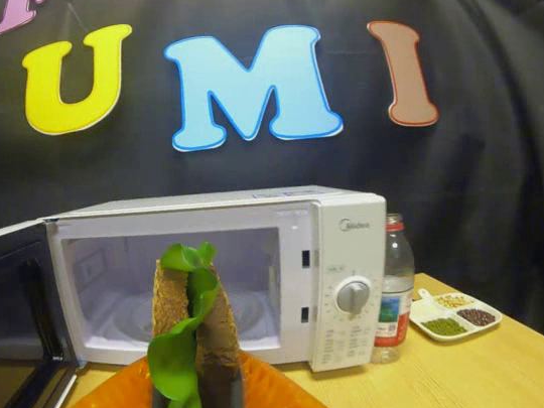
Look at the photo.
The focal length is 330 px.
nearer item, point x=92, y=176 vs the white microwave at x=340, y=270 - The white microwave at x=340, y=270.
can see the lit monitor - No.
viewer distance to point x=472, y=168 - 27.0in.
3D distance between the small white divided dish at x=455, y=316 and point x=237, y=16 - 31.1in.
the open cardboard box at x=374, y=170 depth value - Can't see any open cardboard box.
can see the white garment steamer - No.
